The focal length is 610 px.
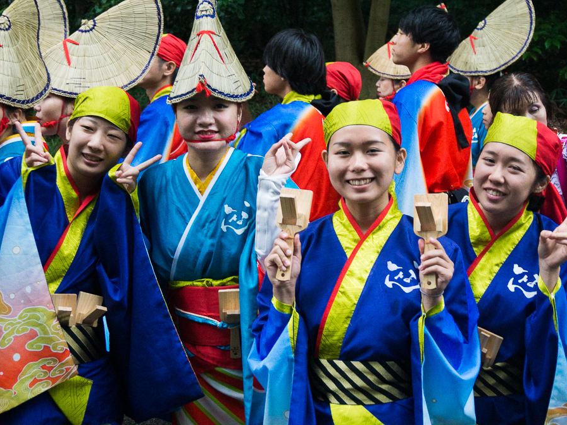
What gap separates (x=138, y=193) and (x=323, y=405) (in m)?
1.32

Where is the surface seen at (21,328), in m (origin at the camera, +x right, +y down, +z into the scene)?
(-1.12, 0.50, 2.60)

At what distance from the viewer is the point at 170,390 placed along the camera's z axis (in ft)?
8.91

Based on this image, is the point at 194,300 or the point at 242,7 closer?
the point at 194,300

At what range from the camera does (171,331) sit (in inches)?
107

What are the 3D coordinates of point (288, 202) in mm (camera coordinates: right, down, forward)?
(20, -36, 2234)

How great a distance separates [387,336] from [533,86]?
222 centimetres

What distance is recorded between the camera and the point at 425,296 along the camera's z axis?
2206mm

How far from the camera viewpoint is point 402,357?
2.30 meters

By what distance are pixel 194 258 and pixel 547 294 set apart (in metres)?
1.51

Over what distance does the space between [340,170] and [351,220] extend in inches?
8.4

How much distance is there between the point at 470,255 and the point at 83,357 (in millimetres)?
1794

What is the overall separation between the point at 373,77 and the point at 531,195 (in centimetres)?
601

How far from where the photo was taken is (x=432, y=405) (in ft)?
7.31

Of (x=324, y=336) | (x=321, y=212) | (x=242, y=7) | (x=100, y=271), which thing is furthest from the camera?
(x=242, y=7)

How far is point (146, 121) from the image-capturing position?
4268 millimetres

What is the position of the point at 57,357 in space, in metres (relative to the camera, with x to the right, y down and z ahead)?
(-0.97, 0.63, 2.61)

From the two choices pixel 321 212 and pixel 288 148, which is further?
pixel 321 212

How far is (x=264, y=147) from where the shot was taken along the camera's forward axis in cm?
362

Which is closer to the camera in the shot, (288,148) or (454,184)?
(288,148)

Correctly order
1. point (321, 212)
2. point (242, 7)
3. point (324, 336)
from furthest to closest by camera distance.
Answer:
1. point (242, 7)
2. point (321, 212)
3. point (324, 336)

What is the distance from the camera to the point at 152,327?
2.71 m

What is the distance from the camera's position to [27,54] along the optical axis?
2.91 metres
